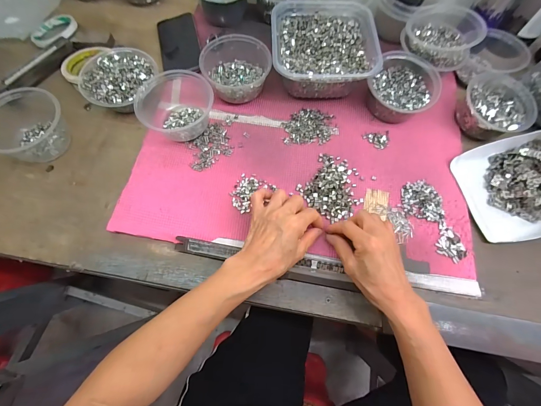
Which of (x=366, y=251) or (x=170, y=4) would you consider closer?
(x=366, y=251)

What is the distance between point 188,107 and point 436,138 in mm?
427

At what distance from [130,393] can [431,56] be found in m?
0.608

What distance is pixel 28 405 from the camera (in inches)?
17.26

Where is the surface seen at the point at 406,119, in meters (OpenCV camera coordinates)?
(0.236, -0.145, 0.480)

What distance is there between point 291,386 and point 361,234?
364 millimetres

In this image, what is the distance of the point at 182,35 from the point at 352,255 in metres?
0.660

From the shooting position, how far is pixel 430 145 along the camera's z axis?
0.466 meters

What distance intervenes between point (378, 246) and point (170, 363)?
0.260 m

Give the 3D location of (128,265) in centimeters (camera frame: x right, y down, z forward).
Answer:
(-20.2, 8.8, 39.3)

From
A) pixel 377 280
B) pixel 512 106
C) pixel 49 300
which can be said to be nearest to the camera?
pixel 377 280

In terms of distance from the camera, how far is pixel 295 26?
0.485 m

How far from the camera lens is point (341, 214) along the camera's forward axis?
1.353 feet

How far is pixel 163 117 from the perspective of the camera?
46.4 centimetres

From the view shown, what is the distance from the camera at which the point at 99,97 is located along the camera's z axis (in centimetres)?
43.6

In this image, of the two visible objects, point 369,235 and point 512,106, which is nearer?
point 369,235

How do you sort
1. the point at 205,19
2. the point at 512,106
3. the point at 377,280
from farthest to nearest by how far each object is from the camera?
the point at 205,19
the point at 512,106
the point at 377,280

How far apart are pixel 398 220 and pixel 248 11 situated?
50.8 centimetres

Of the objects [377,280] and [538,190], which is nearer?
[377,280]

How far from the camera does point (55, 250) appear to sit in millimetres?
392

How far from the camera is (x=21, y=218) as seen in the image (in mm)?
402

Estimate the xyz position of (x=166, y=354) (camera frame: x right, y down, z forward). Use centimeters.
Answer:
(-10.9, 15.9, 29.1)

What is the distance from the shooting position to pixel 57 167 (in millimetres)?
437
